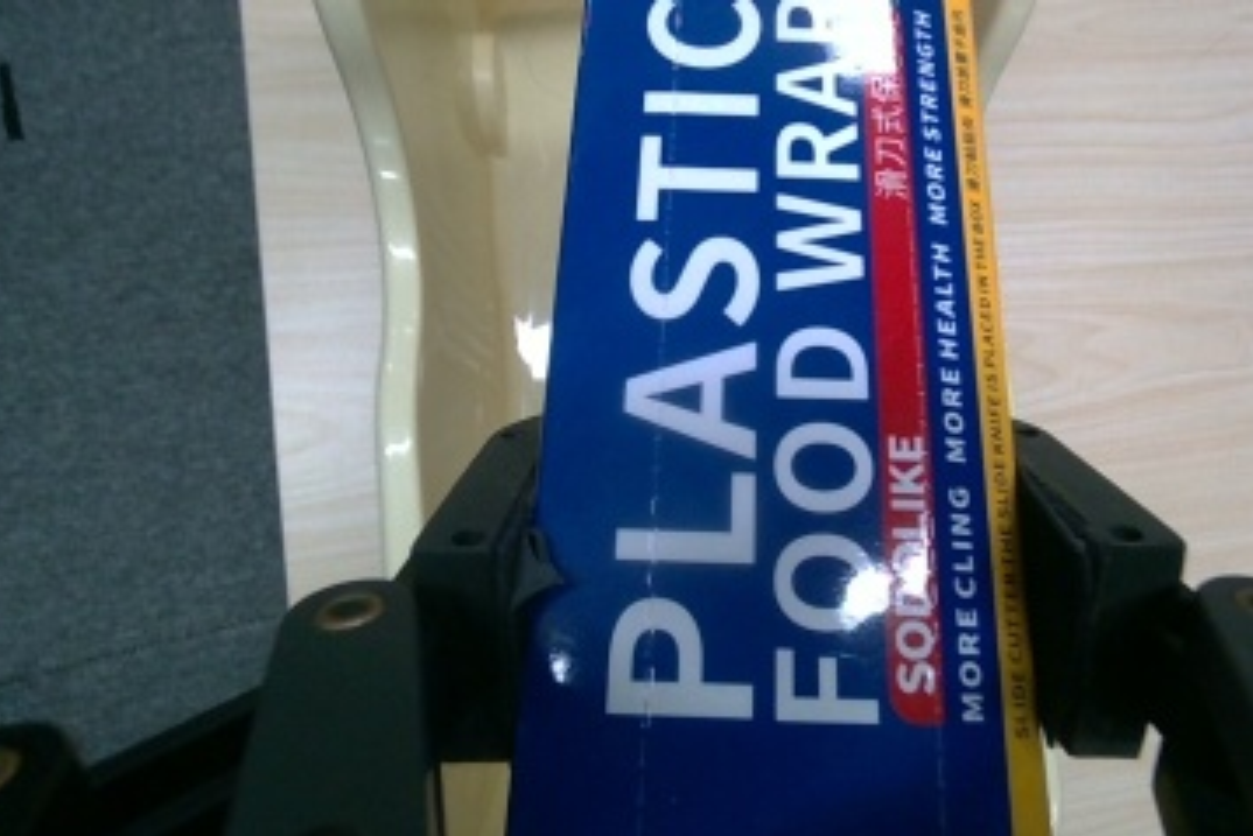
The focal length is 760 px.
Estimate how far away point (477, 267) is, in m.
0.31
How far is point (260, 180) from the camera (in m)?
0.34
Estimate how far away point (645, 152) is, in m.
0.10
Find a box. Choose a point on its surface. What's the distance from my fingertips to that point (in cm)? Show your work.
Where the fingertips would meet: pixel (754, 470), depth ≈ 11.4 cm
Box: pixel (778, 690), depth ≈ 7.7 cm
Ahead = object depth - fingertip depth = 7.7 - 11.4 = -3.7 cm
Right of the fingertips ≈ -0.1 cm
Down from the fingertips ≈ 2.0 cm
Distance = √(ahead² + right² + down²) = √((-3.7)² + (-0.1)² + 2.0²) = 4.2 cm
